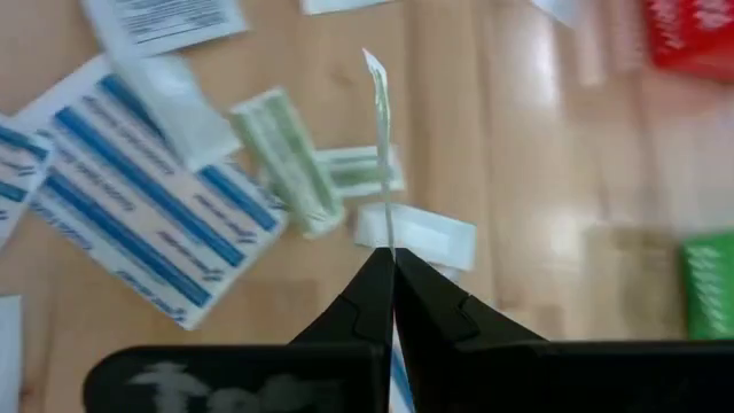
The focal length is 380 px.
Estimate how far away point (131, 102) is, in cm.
13.3
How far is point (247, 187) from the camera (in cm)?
14.4
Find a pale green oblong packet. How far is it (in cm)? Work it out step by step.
Position in the image: (287, 161)
Edge pixels: (253, 97), (327, 231)
Apparent span = sqrt((327 - 253)**2 + (231 - 97)**2) = 153 px
Physical span ~ 6.1 cm
Distance from the camera = focal length * physical span / apparent span = 380 * 6.1 / 153 = 15.2 cm
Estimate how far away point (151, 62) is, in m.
0.137
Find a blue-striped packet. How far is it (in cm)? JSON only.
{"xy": [149, 218], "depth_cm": 13.1}
